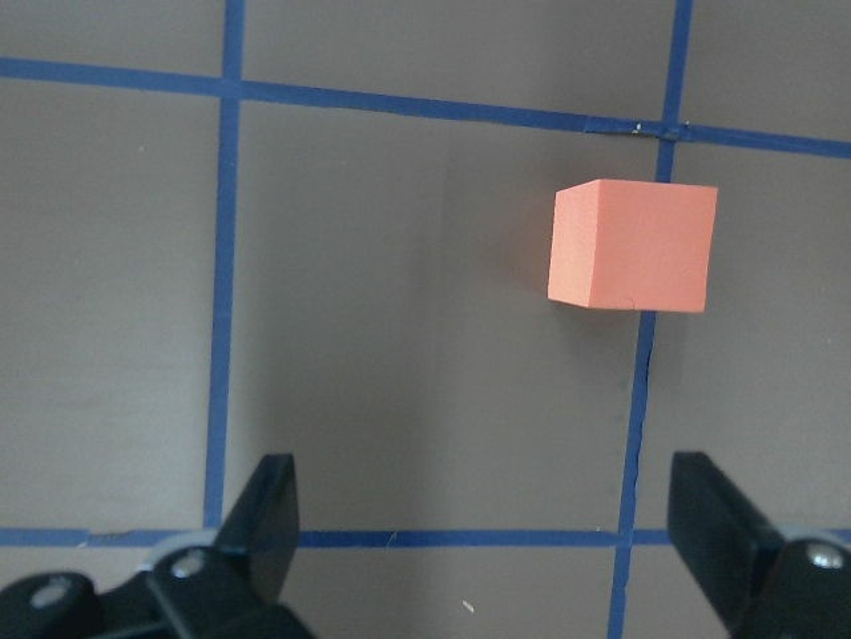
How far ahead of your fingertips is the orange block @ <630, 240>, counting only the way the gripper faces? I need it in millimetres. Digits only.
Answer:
129
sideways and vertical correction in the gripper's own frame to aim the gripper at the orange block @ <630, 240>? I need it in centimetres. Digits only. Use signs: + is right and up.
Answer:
(7.1, 4.7)
